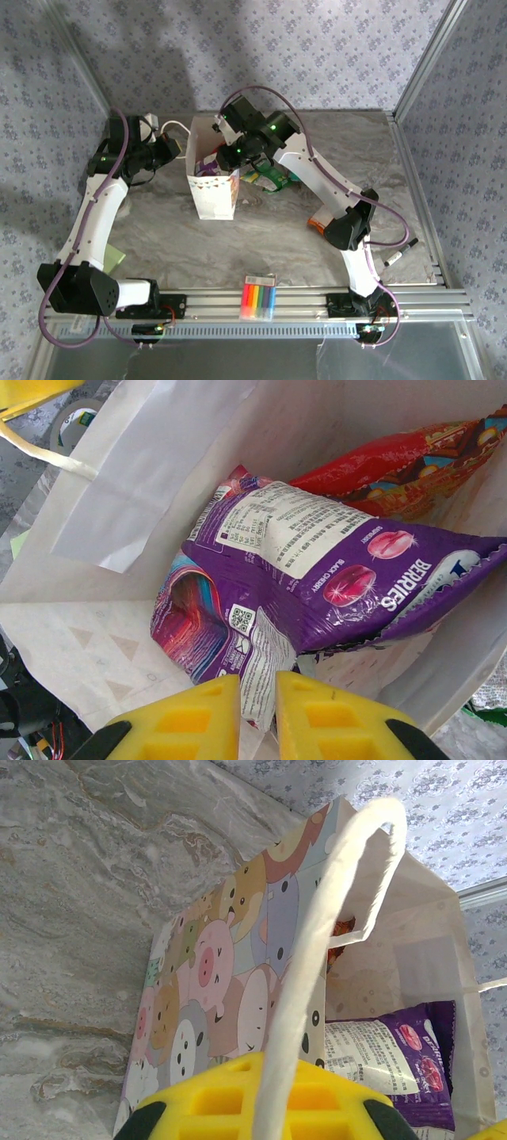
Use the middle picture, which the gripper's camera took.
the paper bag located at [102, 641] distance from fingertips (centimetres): 8.4
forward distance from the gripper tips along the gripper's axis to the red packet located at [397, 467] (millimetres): 95
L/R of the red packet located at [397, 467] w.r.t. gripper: right
